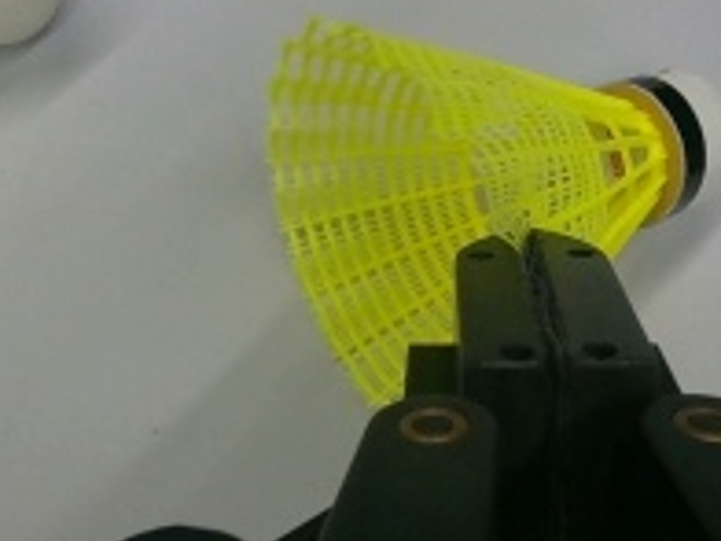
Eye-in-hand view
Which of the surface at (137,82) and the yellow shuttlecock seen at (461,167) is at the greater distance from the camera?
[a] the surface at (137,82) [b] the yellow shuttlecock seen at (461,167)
a
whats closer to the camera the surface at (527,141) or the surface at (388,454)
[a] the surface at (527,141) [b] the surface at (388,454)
b
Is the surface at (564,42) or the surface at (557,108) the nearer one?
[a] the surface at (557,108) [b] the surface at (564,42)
a
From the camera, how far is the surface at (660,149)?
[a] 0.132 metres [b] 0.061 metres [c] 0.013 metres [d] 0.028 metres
a
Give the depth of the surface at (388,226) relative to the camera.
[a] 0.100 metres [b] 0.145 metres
b
